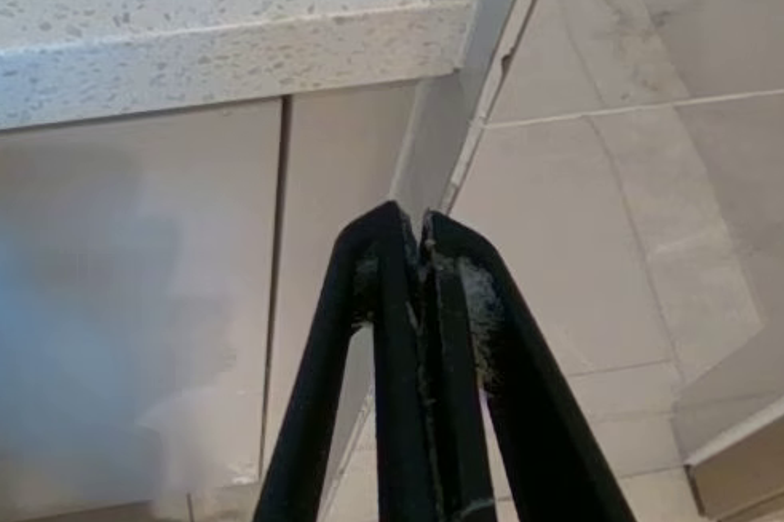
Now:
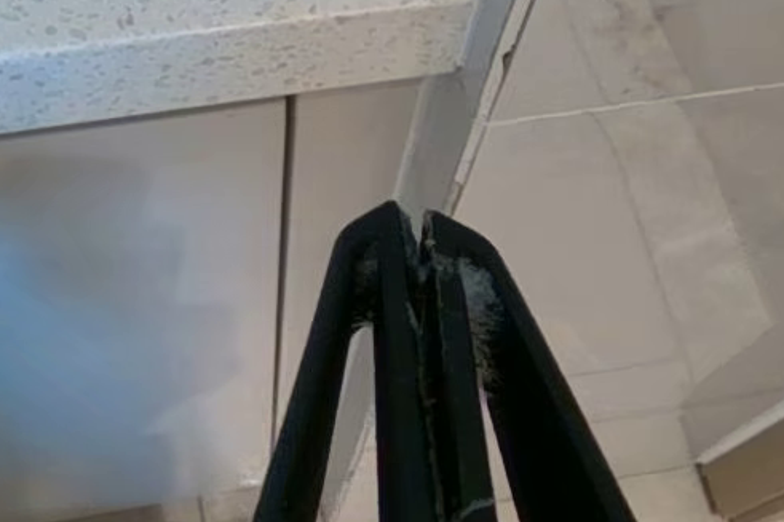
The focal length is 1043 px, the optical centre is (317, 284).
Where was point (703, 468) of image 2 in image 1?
[692, 470]
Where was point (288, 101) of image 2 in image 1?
[284, 101]
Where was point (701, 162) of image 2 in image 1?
[697, 166]
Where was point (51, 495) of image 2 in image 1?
[40, 490]
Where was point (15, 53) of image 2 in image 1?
[9, 49]
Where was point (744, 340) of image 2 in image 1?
[736, 344]
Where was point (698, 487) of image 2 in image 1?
[687, 489]
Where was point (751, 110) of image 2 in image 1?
[748, 116]
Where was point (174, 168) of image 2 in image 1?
[168, 166]
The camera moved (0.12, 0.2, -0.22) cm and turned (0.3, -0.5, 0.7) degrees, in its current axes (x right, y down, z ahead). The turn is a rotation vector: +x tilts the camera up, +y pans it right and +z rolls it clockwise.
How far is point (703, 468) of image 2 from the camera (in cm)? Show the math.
In image 1: (692, 470)
Lens distortion: small
Without the rotation = (692, 470) rotated by (-0.3, 0.5, -0.7) degrees = (705, 472)
Disparity in y = 472 - 468 = 4 px, too small to triangulate
Depth by eye ≈ 91.2 cm
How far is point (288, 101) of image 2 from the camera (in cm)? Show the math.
In image 1: (284, 101)
Lens distortion: small
Without the rotation = (284, 101) rotated by (-0.3, 0.5, -0.7) degrees = (291, 107)
Disparity in y = 107 - 101 = 6 px, too small to triangulate
Depth by eye ≈ 35.3 cm
